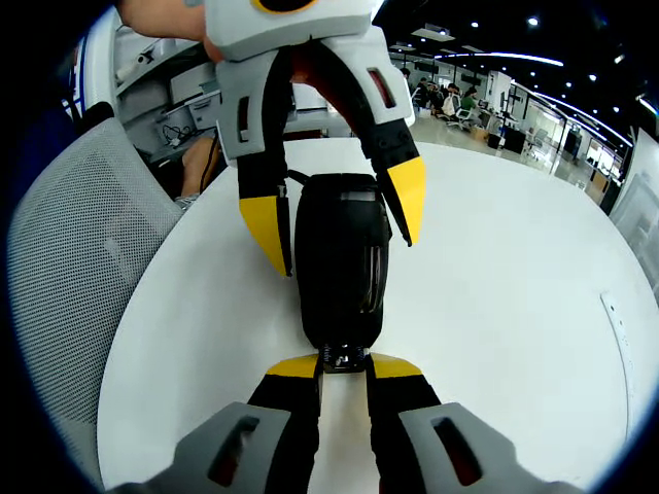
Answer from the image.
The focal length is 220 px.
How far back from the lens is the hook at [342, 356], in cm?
about 10.5 cm
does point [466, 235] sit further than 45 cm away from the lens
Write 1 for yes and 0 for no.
0
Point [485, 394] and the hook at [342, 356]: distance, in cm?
about 10.3 cm
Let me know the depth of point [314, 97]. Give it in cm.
about 91.7 cm
